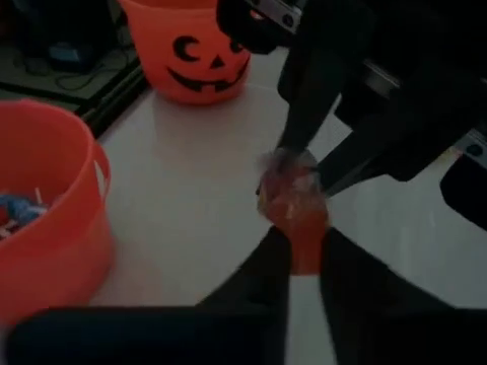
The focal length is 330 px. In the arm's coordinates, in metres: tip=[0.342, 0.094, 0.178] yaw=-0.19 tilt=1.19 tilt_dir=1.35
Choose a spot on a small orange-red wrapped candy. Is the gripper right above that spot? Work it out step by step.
Small orange-red wrapped candy: at (296, 215)
Going straight down, the gripper lands at: (308, 242)
Gap right in the picture ≈ -0.005 m
Gap up in the picture ≈ -0.001 m
Picture right, in the arm's axes = (cos(yaw), sin(yaw)) = (cos(-0.19), sin(-0.19)) = (0.982, -0.189)
Picture up, in the arm's axes = (-sin(yaw), cos(yaw)) = (0.189, 0.982)
Move = gap right * picture right + gap up * picture up = -0.005 * (0.982, -0.189) + (-0.001) * (0.189, 0.982) = (-0.005, 0.000) m
Goal = tip + move = (0.342, 0.094) + (-0.005, 0.000) = (0.337, 0.094) m
Distance to move = sqrt((-0.005)^2 + 0.000^2) = 0.005 m
Lined up (within 0.02 m)? 0.005 < 0.02, so yes
